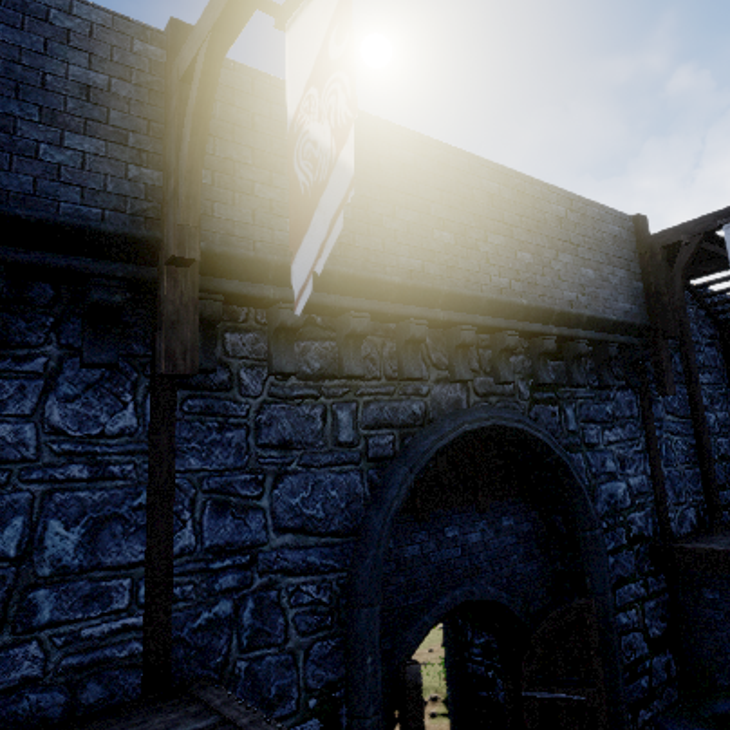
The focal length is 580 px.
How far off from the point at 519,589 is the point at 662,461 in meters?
4.40

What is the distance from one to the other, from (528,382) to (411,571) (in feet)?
12.1

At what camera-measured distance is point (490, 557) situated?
33.0 feet

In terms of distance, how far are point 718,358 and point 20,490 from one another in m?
15.2

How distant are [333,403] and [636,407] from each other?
7.42 meters

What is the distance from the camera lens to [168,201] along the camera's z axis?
238 inches

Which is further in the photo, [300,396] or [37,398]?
[300,396]

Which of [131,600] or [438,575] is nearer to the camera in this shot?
[131,600]

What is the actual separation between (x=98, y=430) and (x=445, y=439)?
14.5ft

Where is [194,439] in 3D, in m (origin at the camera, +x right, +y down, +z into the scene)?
(-1.83, 0.80, 6.66)

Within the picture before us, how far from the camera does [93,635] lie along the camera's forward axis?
5848mm

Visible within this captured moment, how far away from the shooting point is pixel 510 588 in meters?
10.2

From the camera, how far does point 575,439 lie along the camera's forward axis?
1042cm

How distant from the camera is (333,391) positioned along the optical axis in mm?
7738

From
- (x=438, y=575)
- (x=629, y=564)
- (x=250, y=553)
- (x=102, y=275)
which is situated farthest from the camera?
(x=629, y=564)

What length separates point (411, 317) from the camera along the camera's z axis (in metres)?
8.18

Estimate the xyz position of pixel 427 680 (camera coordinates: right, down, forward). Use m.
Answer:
(1.84, 8.76, 16.57)

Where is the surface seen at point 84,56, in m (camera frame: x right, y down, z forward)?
(-2.84, -3.17, 6.12)

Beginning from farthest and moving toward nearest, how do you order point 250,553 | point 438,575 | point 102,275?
point 438,575 > point 250,553 > point 102,275

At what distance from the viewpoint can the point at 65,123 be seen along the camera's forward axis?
5.93 m

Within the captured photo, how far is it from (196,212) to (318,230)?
1.94 metres

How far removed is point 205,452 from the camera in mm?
6703

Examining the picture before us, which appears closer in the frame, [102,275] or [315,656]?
[102,275]
